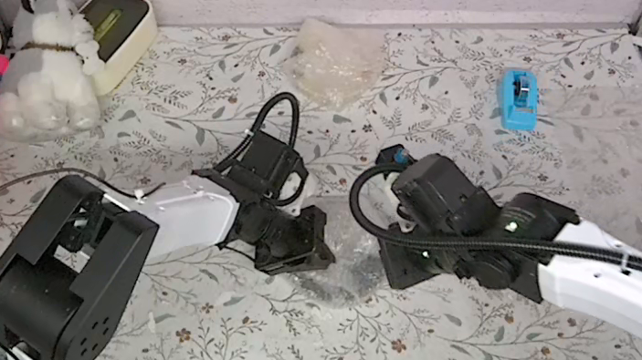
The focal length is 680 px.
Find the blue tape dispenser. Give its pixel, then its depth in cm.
(520, 90), 109.8 cm
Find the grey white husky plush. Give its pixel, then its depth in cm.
(54, 55), 102.5 cm
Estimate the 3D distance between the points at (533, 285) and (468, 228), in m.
0.078
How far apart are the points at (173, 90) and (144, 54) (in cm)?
9.7
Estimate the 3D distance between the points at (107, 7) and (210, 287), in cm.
53.3
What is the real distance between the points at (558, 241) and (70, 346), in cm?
38.9
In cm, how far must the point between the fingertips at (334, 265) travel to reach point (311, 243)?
11.0
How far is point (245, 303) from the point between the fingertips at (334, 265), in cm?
13.1
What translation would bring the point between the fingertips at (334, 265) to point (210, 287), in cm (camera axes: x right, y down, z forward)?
-17.0, 3.1, 0.2
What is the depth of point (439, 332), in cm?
89.2
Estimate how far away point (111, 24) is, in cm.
116.9
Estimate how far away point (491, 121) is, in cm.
111.4
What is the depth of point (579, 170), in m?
1.054
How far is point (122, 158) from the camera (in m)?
1.065
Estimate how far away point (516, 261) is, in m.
0.564
